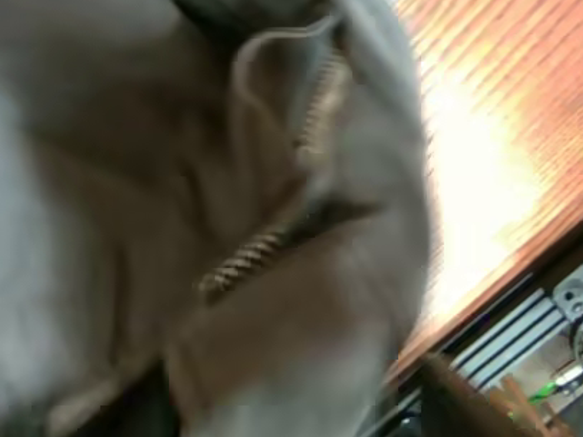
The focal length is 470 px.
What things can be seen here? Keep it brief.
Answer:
Grey-brown fabric with a zip, a wooden surface, metal rails
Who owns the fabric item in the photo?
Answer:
I can't tell from the photo who owns it.
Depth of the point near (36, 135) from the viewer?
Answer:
About 19.8 centimeters
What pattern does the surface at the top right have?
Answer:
It has fine, streaky lines like wood grain.
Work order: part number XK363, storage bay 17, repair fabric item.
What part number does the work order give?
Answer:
The work order gives part number XK363.
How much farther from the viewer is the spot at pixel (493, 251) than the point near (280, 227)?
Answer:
About 7.5 centimeters
